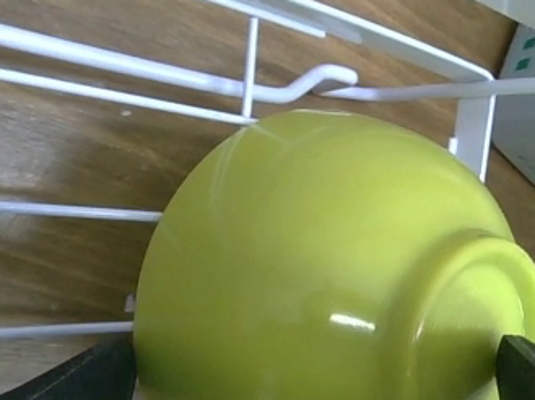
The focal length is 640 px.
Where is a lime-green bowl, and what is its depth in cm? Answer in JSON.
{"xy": [335, 282], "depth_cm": 12.3}
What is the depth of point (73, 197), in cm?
18.0
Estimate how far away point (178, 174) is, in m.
0.200
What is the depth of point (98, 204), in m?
0.185
